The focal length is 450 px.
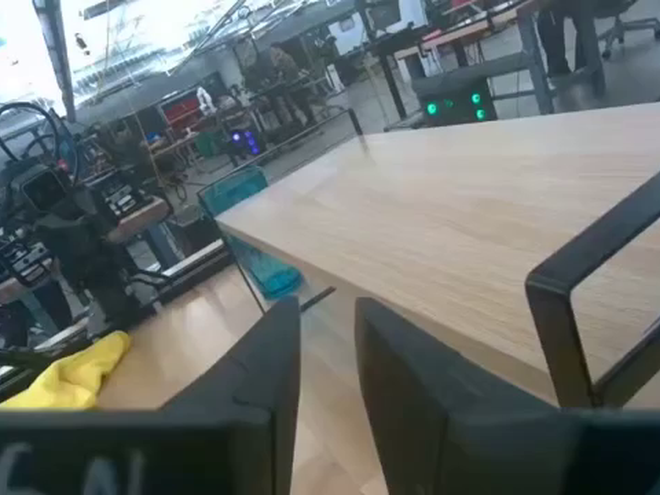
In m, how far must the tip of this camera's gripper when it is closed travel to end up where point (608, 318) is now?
0.087

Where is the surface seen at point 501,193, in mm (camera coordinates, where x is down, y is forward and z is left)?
(-28, 237, -87)

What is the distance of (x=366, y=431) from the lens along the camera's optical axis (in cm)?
33.0

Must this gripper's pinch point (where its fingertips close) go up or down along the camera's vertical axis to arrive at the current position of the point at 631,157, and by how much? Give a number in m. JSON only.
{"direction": "up", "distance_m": 0.060}

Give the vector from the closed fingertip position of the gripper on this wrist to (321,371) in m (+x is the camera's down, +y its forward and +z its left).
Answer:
(0.097, 0.306, 0.010)

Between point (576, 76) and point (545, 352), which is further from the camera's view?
point (576, 76)

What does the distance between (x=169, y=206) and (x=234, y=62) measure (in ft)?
5.286

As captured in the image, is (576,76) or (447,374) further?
(576,76)

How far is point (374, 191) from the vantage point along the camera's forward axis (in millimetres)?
322

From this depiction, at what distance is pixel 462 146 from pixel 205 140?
3174mm

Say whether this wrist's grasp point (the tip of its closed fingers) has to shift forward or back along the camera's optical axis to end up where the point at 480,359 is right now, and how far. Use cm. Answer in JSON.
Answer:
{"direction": "forward", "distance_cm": 3.8}

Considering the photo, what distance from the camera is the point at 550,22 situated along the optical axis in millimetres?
2650

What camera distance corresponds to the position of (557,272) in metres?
0.109

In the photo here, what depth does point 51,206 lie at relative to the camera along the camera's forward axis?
0.542 metres

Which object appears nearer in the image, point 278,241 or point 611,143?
point 611,143

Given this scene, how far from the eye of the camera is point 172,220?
2651 mm

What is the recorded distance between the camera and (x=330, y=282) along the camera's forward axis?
0.230 meters

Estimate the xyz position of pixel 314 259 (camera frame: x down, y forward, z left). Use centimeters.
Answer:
(0.7, 25.6, 1.0)

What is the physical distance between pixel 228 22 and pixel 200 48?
27.5 cm

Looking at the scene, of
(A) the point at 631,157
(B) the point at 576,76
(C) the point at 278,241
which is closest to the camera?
(A) the point at 631,157

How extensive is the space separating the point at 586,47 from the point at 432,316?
10.238ft

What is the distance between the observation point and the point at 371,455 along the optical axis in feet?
1.018

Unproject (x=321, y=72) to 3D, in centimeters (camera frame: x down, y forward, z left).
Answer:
(-126.5, 323.6, 7.0)

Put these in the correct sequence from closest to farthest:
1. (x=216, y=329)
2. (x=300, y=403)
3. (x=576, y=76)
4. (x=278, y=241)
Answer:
(x=278, y=241), (x=300, y=403), (x=216, y=329), (x=576, y=76)

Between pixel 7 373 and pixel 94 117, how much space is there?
9.575ft

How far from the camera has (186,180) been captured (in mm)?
3260

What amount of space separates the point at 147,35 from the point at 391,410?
11.742ft
